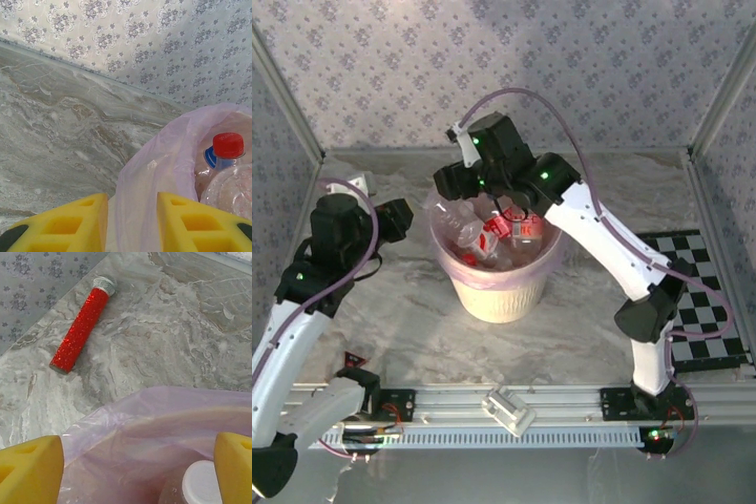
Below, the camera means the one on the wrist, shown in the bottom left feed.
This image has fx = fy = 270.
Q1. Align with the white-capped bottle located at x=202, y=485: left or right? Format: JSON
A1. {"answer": "right"}

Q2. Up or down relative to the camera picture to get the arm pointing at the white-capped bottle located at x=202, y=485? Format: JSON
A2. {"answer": "down"}

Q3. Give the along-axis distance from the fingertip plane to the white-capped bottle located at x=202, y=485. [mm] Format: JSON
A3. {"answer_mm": 51}

